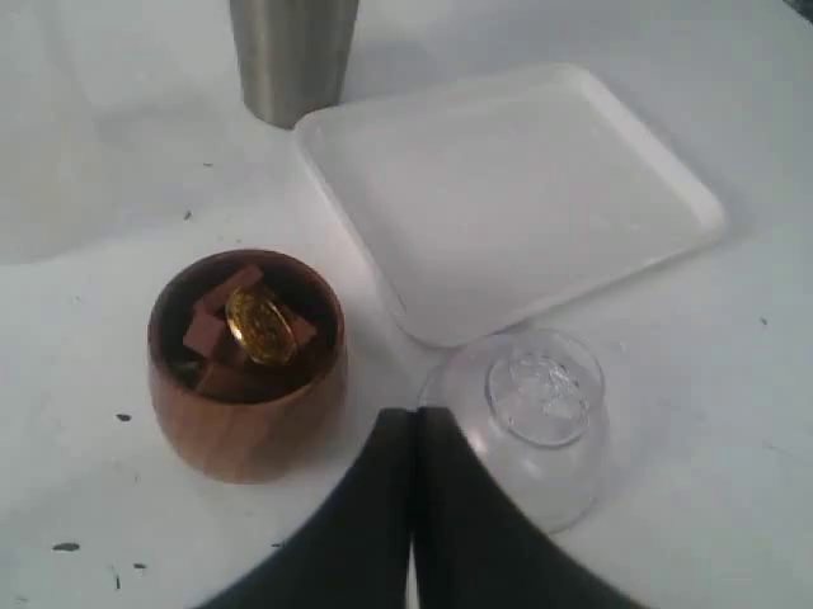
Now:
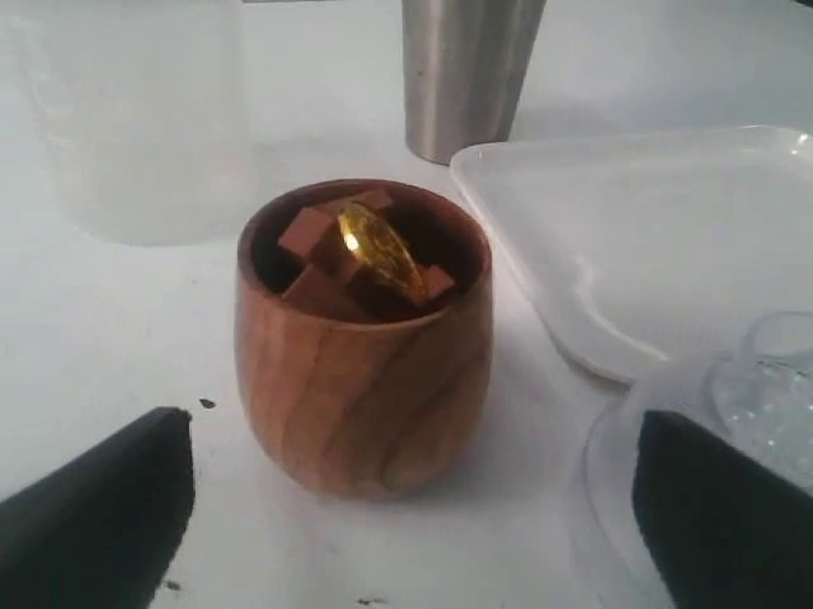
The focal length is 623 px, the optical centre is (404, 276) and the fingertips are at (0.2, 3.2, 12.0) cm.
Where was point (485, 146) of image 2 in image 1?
[321, 113]
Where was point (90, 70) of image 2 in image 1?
out of view
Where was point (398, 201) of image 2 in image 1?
[266, 270]
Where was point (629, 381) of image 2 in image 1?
[452, 348]
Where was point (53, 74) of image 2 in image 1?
out of view
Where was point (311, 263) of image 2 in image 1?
[214, 362]
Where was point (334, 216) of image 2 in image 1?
[224, 320]
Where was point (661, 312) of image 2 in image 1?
[471, 276]
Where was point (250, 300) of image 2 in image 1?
[169, 390]
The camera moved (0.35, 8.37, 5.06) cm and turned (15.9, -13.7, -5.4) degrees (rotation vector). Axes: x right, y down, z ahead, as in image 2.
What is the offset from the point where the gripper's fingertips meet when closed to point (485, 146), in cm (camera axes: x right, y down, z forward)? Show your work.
Match in image 1: (321, 113)
Lens distortion: small
Without the rotation = (321, 113) rotated by (-15.9, 13.7, 5.4) degrees = (479, 290)
Disparity in y = 290 - 146 = 144 px
Pixels from centre = 290 - 276 = 14 px
Depth = (focal length * move down - pixels from centre * move ahead) / disparity = (623 * 8.37 - 14 * 5.06) / 144 = (5214.51 - 70.84) / 144 = 5143.67 / 144 = 35.7 cm
Right of the camera = (x - centre x) * depth / focal length = (485 - 404) * 35.7 / 623 = 4.6 cm
Down from the camera = (y - centre y) * depth / focal length = (146 - 276) * 35.7 / 623 = -7.4 cm
From the fingertips = (right, down, depth) - fingertips = (4.6, -7.4, 35.7) - (0.2, 3.2, 12.0) = (4.4, -10.6, 23.7) cm
Would the fingertips close on that exact spot? no
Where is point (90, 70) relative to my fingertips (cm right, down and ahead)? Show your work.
Match in image 1: out of view, so can't triangulate
Estimated depth ≈ 23.5 cm
Right of the camera ≈ -11.7 cm
Down from the camera ≈ -7.7 cm
From the fingertips = (right, down, depth) - fingertips = (-11.7, -7.7, 23.5) - (0.2, 3.2, 12.0) = (-11.9, -10.9, 11.5) cm
Would the fingertips close on that exact spot? no
